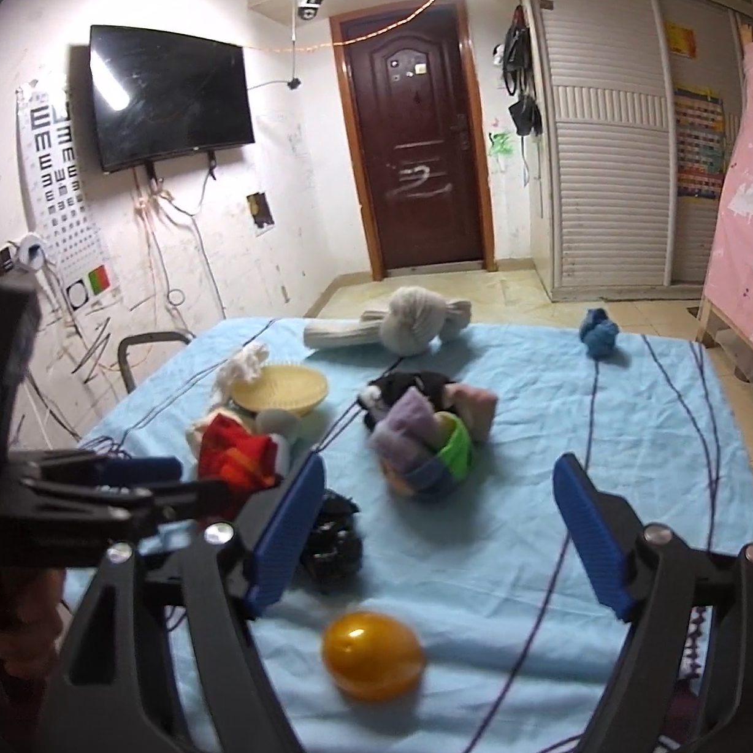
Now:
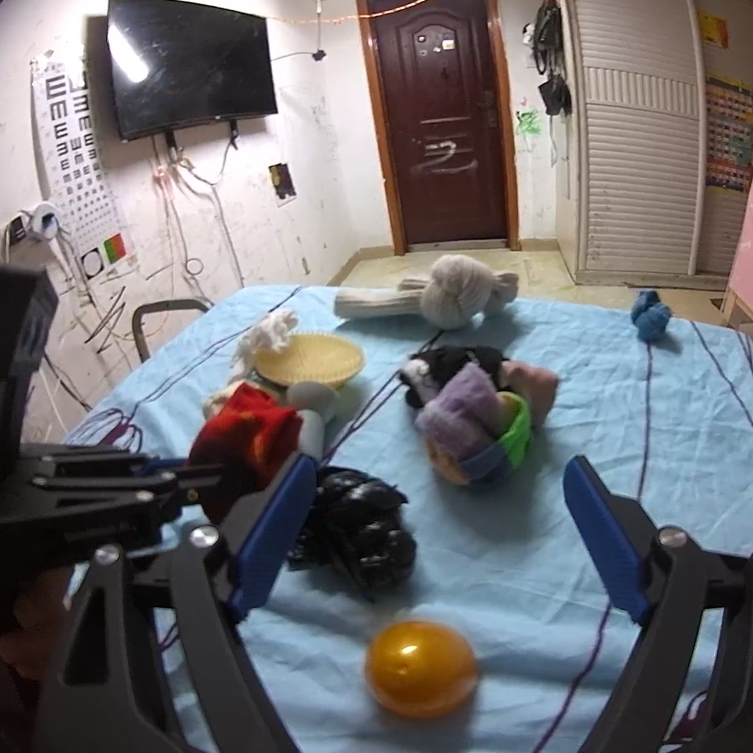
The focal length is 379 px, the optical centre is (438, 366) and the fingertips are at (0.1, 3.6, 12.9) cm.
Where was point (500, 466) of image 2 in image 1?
[442, 478]
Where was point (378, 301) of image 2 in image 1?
[342, 332]
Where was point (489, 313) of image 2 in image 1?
[445, 338]
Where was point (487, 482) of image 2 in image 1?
[433, 492]
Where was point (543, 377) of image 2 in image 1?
[482, 397]
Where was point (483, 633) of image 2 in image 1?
[425, 623]
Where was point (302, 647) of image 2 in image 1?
[273, 638]
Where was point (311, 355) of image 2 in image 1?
[281, 385]
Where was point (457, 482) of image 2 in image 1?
[406, 493]
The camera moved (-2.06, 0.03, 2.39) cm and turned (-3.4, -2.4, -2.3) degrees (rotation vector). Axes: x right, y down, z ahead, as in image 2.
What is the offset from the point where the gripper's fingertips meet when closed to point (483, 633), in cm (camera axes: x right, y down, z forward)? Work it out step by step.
Same point in image 1: (425, 623)
Lens distortion: too large to triangulate
Depth ≈ 11.7 cm
Right of the camera ≈ 1.7 cm
Down from the camera ≈ 10.1 cm
From the fingertips = (right, down, depth) - fingertips = (1.7, 10.1, 11.7) - (0.1, 3.6, 12.9) = (1.6, 6.5, -1.2) cm
Between the fingers? no
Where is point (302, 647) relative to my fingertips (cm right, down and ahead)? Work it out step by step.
Same point in image 1: (273, 638)
Lens distortion: too large to triangulate
Depth ≈ 11.6 cm
Right of the camera ≈ -5.6 cm
Down from the camera ≈ 11.5 cm
From the fingertips = (right, down, depth) - fingertips = (-5.6, 11.5, 11.6) - (0.1, 3.6, 12.9) = (-5.7, 7.9, -1.3) cm
Between the fingers? no
